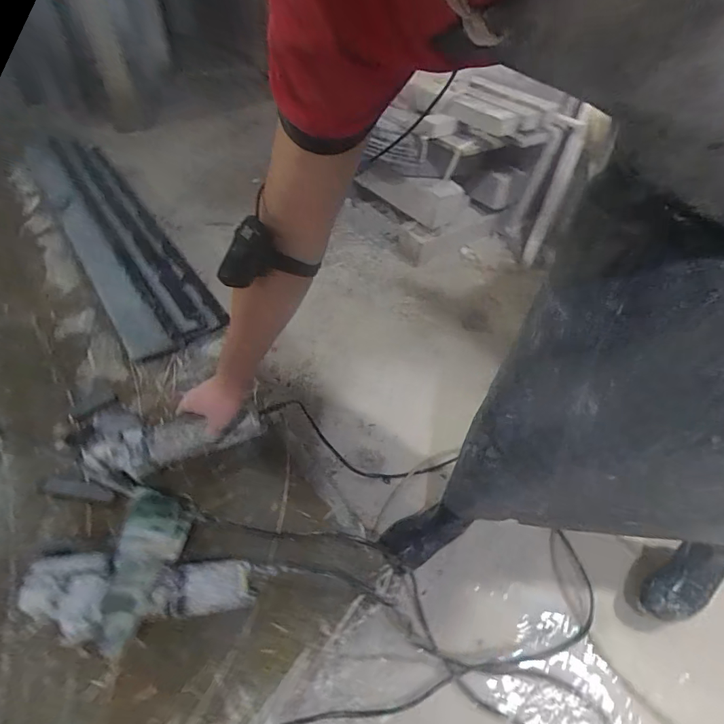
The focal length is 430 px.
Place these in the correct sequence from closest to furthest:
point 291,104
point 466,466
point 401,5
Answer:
point 401,5
point 291,104
point 466,466

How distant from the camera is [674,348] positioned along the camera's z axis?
44.0 cm

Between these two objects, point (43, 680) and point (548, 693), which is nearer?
point (43, 680)

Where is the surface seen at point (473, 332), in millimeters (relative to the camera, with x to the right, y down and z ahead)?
(371, -99, 1421)

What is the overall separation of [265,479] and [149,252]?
73.7 centimetres

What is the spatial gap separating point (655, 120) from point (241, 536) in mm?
675

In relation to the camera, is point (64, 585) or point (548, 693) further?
point (548, 693)

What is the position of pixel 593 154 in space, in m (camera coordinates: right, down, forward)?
(0.794, -0.712, 1.460)

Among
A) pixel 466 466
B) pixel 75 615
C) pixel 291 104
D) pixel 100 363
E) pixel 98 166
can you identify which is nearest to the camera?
pixel 291 104

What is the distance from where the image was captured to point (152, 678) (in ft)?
1.716

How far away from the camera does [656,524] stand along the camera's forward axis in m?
0.699

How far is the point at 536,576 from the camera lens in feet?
2.958

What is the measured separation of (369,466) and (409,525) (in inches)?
6.85

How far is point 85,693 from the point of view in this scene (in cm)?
49.9

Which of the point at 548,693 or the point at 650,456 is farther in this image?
the point at 548,693

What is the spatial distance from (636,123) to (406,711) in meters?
0.868

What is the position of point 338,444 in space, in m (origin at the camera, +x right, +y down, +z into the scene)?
(-0.058, 0.204, 1.049)

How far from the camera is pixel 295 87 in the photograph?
301 mm

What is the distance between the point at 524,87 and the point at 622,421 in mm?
1334

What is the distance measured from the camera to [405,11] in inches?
9.29

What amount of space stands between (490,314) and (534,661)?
1021 millimetres

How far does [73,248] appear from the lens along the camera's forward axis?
1.045m

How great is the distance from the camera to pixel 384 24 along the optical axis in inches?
9.57
